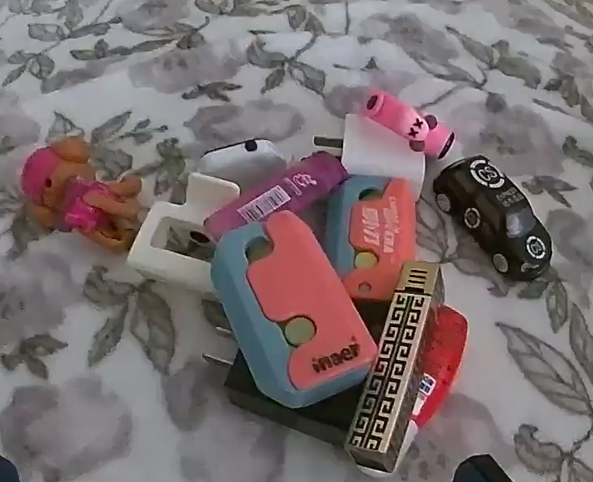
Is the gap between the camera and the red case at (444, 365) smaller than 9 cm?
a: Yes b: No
b
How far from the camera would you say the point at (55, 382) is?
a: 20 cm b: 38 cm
a
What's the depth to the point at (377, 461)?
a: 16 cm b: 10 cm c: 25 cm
a
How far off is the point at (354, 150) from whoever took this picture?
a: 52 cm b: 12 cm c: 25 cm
c
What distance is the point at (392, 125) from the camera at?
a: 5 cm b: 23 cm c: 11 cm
b
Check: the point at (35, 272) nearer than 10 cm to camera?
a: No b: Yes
a
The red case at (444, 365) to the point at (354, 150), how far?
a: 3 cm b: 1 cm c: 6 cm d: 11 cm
d
